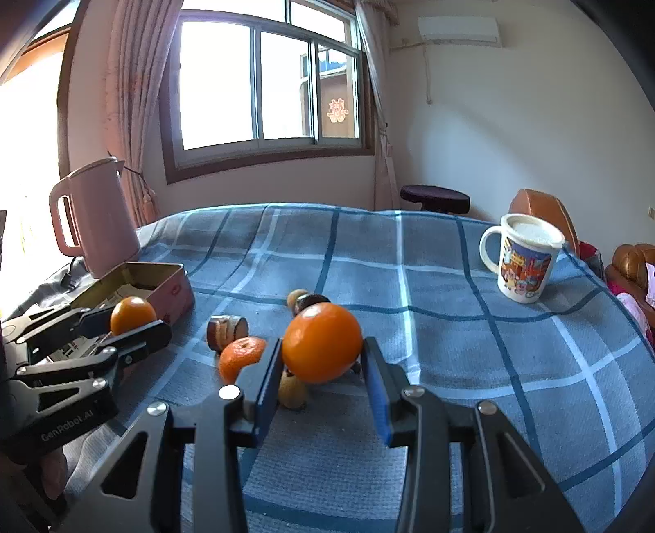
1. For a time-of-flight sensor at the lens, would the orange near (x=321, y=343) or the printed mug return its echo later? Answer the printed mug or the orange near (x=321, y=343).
the printed mug
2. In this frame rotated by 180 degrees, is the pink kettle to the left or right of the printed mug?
right
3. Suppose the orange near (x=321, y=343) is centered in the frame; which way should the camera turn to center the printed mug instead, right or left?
right
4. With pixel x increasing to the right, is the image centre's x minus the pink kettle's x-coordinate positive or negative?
positive
